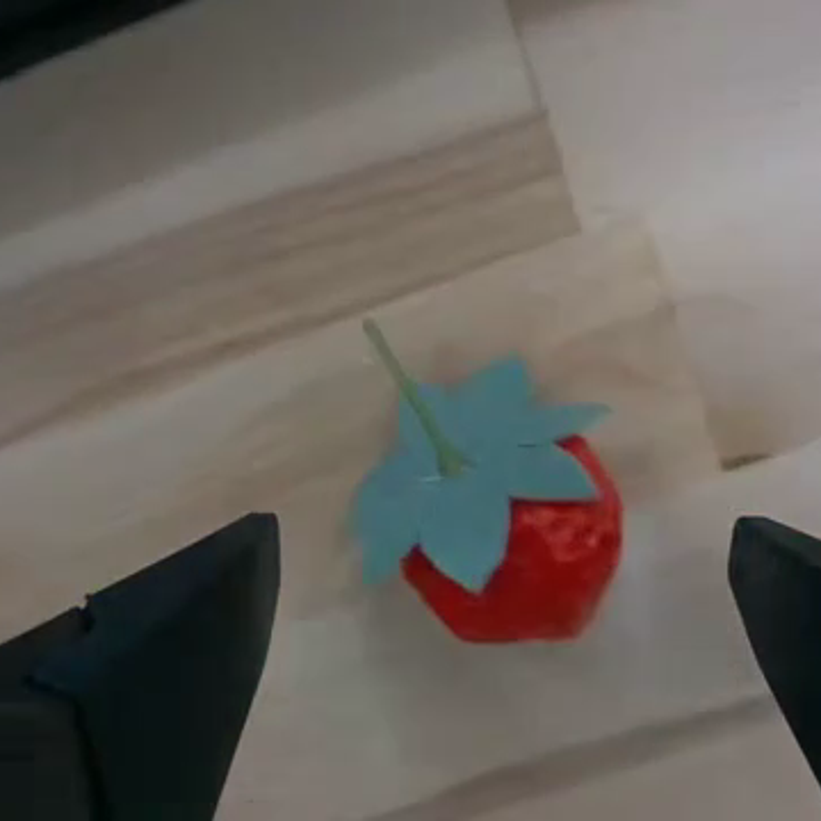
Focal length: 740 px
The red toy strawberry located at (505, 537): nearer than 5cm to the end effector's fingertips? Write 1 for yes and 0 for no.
1

